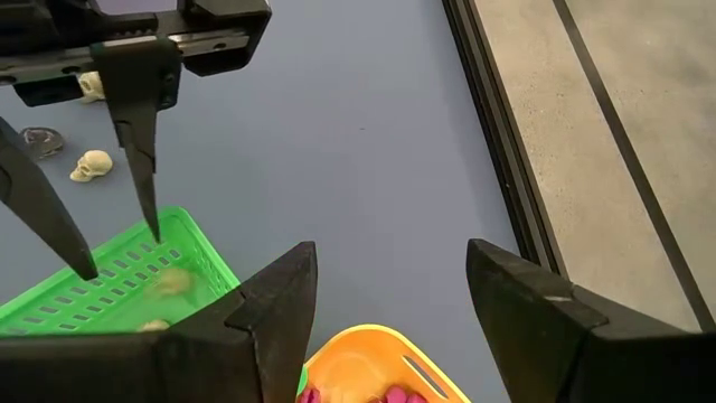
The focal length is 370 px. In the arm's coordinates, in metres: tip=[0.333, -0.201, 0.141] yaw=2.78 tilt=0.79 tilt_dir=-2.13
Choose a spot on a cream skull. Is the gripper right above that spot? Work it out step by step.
Cream skull: pixel (95, 161)
Going straight down, the gripper lands at: (328, 313)
Offset right in the image ~ -0.153 m
Offset up in the image ~ 0.085 m
Image right, in the arm's axes = (cos(yaw), sin(yaw)) = (cos(2.78), sin(2.78)) = (-0.935, 0.354)
Image up, in the arm's axes = (-sin(yaw), cos(yaw)) = (-0.354, -0.935)
Move = offset right * image right + offset up * image up = -0.153 * (-0.935, 0.354) + 0.085 * (-0.354, -0.935) = (0.113, -0.134) m
Goal = tip + move = (0.333, -0.201) + (0.113, -0.134) = (0.446, -0.335) m
Distance to move = sqrt(0.113**2 + (-0.134)**2) = 0.175 m
Lined up (within 0.02 m)? 0.175 >= 0.02, so no
